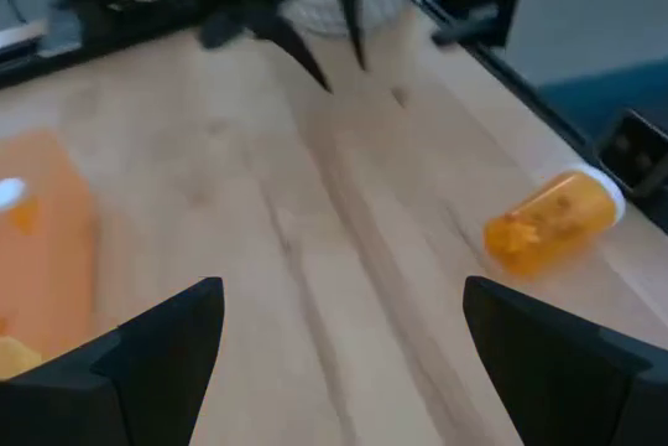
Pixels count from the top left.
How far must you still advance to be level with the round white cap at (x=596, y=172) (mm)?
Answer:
Roughly 135 mm ahead of the tips.
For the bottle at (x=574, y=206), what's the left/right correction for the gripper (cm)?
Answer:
Around 14.0 cm right.
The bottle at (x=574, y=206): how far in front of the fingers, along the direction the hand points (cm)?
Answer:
Roughly 12.0 cm.
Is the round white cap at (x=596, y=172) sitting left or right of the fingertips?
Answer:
Looks like right.
